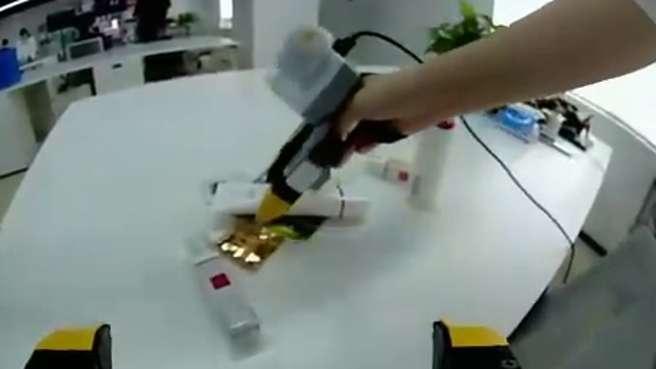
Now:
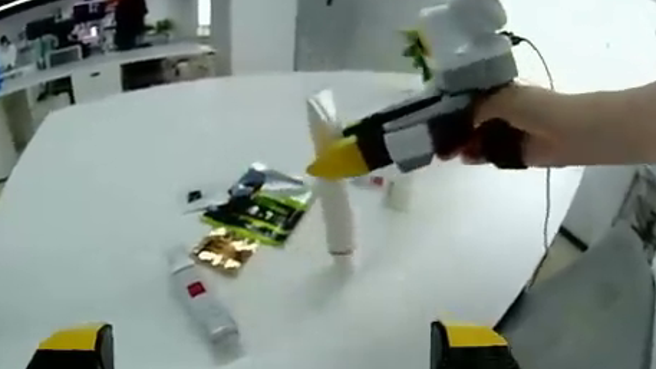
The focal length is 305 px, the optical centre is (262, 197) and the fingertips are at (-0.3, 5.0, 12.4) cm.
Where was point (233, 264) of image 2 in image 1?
[254, 258]
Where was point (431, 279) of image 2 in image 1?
[453, 278]
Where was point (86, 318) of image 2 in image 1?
[100, 310]
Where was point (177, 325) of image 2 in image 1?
[196, 318]
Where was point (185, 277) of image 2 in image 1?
[208, 269]
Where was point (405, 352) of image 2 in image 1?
[421, 351]
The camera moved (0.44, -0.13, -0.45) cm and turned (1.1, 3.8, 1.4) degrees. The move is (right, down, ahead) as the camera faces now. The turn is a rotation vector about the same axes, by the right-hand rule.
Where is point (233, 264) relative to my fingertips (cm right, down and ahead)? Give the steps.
Same point in image 1: (254, 258)
Lens distortion: small
Corrected for the turn = (254, 258) rotated by (-1.1, -3.8, -1.4) degrees = (235, 265)
Parallax in x = 235 − 233 = 2 px, too small to triangulate
Depth ≈ 31.2 cm
Right of the camera ≈ -3.1 cm
Down from the camera ≈ 7.1 cm
From the fingertips = (right, down, depth) − fingertips = (-3.1, 7.1, 31.2) − (-0.3, 5.0, 12.4) = (-2.8, 2.1, 18.8) cm
Between the fingers? no
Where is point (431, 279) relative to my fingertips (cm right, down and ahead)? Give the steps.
Same point in image 1: (453, 278)
Lens distortion: too large to triangulate
Depth ≈ 29.2 cm
Right of the camera ≈ 18.7 cm
Down from the camera ≈ 9.1 cm
From the fingertips = (right, down, depth) − fingertips = (18.7, 9.1, 29.2) − (-0.3, 5.0, 12.4) = (19.0, 4.1, 16.8) cm
Between the fingers? no
